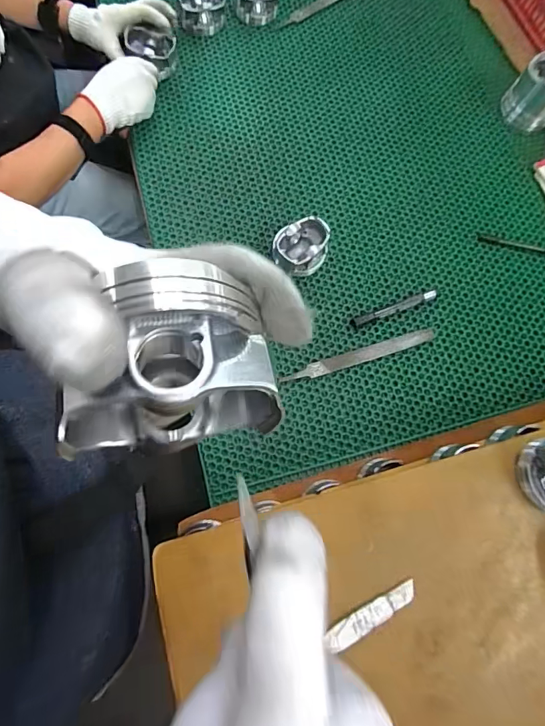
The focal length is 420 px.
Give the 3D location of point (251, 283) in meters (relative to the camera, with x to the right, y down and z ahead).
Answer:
(-0.009, -0.033, 0.167)

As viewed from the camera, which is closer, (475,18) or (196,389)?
(196,389)

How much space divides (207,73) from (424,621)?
84.2 cm

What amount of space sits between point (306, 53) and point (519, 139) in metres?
0.404

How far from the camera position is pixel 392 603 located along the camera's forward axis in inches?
18.32

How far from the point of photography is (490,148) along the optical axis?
2.350ft

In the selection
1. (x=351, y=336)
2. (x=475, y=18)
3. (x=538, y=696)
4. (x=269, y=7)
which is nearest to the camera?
(x=538, y=696)

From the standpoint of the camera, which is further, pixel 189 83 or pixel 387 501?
pixel 189 83

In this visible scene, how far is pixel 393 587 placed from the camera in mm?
470

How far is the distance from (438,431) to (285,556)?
0.538m

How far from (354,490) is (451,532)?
4.27 inches

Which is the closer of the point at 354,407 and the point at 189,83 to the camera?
the point at 354,407

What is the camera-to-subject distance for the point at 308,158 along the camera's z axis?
0.682 metres

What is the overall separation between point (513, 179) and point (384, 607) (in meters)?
0.668

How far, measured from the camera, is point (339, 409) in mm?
608

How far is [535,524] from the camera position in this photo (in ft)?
1.637

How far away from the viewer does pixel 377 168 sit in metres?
0.692

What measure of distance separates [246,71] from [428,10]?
380 mm

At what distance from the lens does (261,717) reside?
0.106 meters

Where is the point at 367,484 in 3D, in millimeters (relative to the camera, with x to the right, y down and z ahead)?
(104, 130, 492)

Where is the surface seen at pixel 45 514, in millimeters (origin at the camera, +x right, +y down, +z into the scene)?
(-150, 98, 281)

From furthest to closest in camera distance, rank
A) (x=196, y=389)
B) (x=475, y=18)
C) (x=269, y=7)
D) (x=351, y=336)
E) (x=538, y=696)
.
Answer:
1. (x=475, y=18)
2. (x=269, y=7)
3. (x=351, y=336)
4. (x=538, y=696)
5. (x=196, y=389)

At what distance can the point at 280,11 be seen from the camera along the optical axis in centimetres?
70.4
